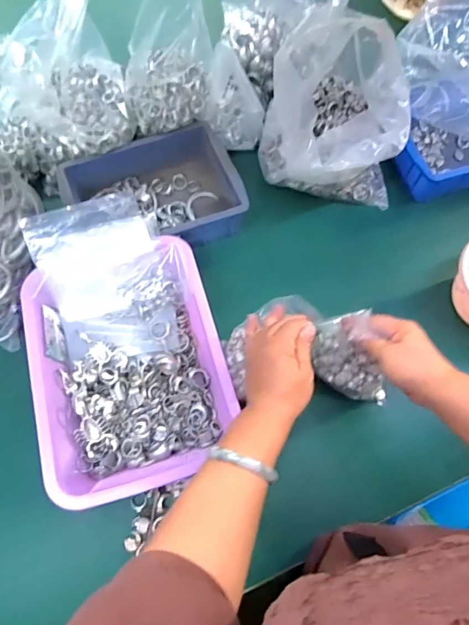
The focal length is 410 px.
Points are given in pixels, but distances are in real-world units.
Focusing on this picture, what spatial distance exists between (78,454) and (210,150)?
18.56 inches

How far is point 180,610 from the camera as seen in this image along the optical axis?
0.806 ft

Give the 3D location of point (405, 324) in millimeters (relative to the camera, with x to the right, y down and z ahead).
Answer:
(184, 13, 447)

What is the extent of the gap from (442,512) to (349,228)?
532 mm

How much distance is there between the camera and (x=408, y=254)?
0.755 meters

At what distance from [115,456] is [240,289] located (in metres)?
0.441

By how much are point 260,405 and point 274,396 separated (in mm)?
18

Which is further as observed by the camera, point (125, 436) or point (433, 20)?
point (433, 20)

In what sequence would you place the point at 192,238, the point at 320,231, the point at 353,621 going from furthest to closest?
the point at 320,231
the point at 192,238
the point at 353,621

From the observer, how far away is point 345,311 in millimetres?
830

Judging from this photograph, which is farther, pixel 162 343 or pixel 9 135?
pixel 9 135

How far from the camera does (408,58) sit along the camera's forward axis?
0.740m

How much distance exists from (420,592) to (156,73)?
0.679 metres

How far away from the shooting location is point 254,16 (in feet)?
2.293

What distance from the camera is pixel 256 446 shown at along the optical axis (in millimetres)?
391

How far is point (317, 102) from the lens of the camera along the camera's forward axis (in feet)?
2.130

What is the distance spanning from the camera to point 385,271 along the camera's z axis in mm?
780

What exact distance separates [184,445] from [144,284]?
213 mm

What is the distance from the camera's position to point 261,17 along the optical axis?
27.08 inches

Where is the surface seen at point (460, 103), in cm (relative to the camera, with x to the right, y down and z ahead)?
(36.4, -33.7, 66.7)

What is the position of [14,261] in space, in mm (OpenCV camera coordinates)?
(-296, -69, 558)

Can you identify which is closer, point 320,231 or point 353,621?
point 353,621

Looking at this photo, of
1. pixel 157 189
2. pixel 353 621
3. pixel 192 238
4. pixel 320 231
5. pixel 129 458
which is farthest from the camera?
pixel 320 231
